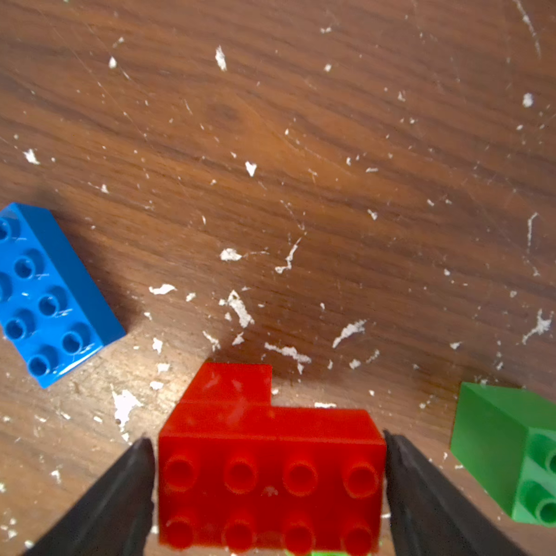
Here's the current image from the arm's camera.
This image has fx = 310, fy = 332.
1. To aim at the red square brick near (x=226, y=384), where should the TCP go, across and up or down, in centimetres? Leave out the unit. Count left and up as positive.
+1.3, +0.2
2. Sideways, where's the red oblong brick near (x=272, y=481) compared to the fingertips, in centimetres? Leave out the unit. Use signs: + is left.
-0.3
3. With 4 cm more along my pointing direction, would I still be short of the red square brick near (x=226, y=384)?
No.
